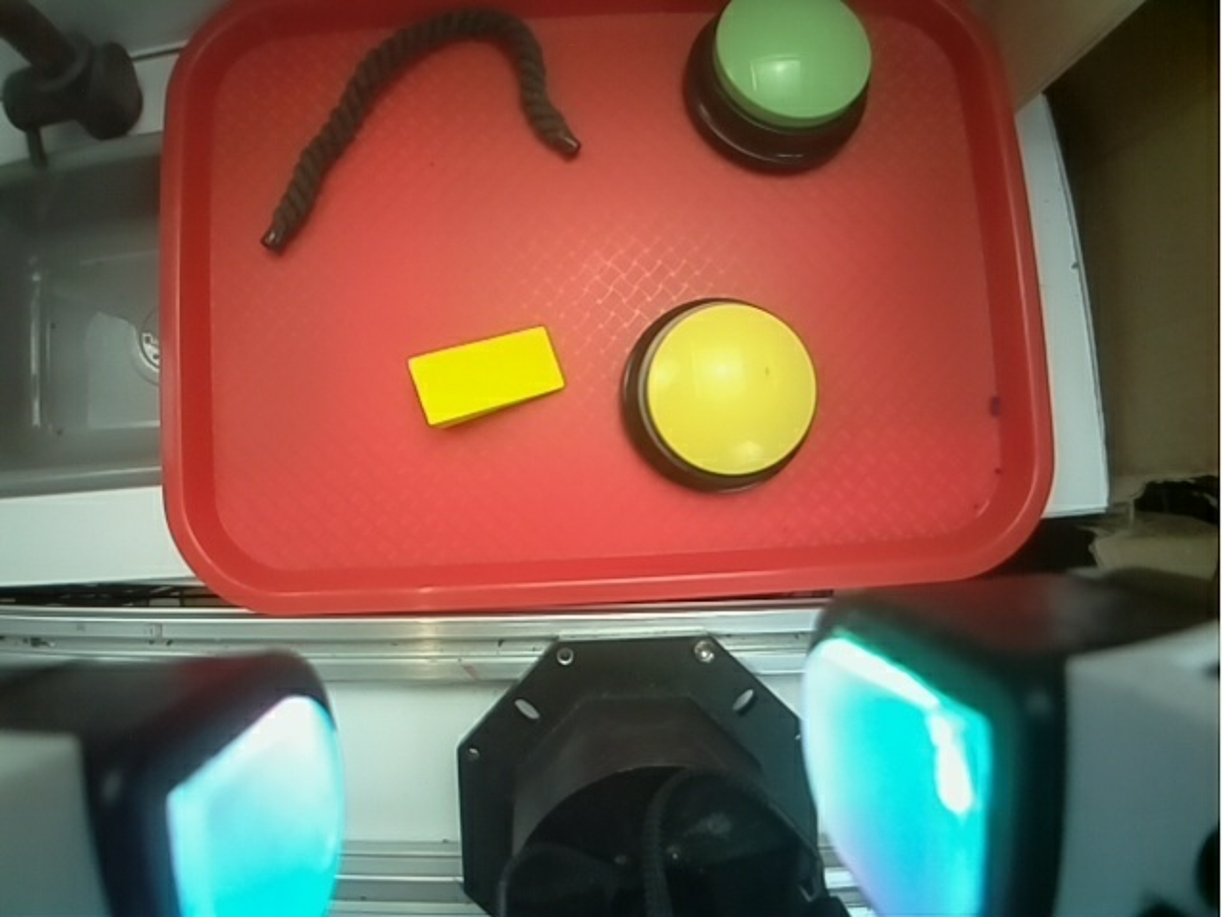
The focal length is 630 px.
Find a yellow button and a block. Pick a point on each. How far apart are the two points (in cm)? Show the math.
Yellow button: at (724, 386), depth ≈ 25.7 cm
Block: at (485, 375), depth ≈ 27.4 cm
Offset in the image plane ≈ 10.0 cm
Depth offset = 27.4 − 25.7 = 1.7 cm
Straight-line distance = √(offset in the image plane² + depth offset²) = √(10.0² + 1.7²) = 10.1 cm
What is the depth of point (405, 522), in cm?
28.9
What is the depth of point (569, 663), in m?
0.28
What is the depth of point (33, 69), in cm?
26.2
